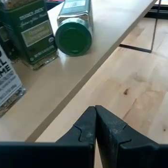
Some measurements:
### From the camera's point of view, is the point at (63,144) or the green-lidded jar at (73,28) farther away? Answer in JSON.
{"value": "green-lidded jar at (73,28)"}

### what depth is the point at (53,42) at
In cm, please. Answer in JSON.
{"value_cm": 18.4}

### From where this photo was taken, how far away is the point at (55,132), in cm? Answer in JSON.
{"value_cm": 29.2}

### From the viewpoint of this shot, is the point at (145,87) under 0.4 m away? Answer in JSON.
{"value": true}

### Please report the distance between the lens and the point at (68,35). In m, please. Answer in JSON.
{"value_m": 0.177}

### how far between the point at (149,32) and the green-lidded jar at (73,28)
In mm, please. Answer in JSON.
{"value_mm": 403}

